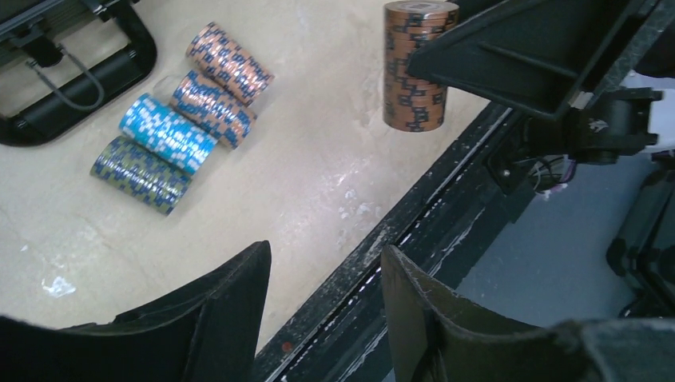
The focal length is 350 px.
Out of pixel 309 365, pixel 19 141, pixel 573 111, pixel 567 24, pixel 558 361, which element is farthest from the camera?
pixel 573 111

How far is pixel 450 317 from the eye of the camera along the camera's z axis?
0.236ft

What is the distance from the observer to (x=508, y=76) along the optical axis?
177 mm

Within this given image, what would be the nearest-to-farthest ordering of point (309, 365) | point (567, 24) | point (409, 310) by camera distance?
point (409, 310) < point (567, 24) < point (309, 365)

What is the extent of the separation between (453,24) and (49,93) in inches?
12.16

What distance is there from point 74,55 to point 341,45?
0.246 metres

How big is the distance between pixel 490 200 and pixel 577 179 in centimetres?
20.4

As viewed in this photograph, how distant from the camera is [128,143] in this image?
0.278 meters

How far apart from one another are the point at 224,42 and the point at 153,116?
0.086m

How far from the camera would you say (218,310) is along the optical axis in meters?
0.085

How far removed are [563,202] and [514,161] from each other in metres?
0.145

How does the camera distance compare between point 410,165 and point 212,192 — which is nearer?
point 212,192

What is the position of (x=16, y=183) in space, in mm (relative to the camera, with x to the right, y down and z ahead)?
(-254, -6, 274)

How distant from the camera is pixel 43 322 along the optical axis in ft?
0.942

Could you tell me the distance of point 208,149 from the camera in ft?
0.973

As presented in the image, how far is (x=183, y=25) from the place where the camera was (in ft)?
1.034

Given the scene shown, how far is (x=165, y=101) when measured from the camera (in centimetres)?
29.8

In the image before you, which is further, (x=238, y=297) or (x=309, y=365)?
(x=309, y=365)

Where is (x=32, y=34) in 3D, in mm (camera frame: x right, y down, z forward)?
(-205, -105, 233)

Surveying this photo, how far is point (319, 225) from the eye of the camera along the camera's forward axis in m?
0.385

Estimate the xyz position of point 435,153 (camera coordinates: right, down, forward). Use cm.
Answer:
(12.8, -4.8, 44.6)

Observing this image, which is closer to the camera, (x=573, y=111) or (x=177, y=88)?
(x=177, y=88)

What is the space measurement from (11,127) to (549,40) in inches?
13.81
